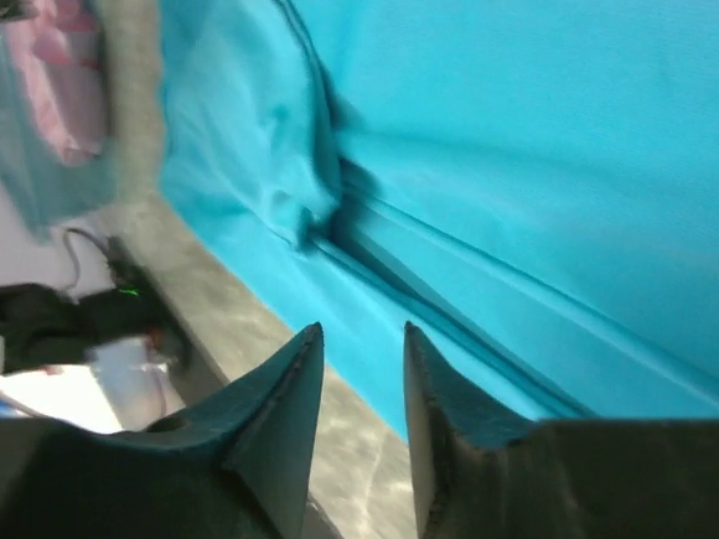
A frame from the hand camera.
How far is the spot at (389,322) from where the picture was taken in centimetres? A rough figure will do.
That's 25 centimetres.

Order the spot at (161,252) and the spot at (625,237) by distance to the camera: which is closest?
The spot at (625,237) is closer to the camera.

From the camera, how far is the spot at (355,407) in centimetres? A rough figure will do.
About 31 centimetres.

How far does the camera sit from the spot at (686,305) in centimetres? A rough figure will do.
Depth: 14 centimetres.

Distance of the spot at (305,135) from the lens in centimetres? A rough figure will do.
The spot at (305,135) sits about 24 centimetres away.

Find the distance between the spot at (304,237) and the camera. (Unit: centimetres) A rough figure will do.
That's 25 centimetres.

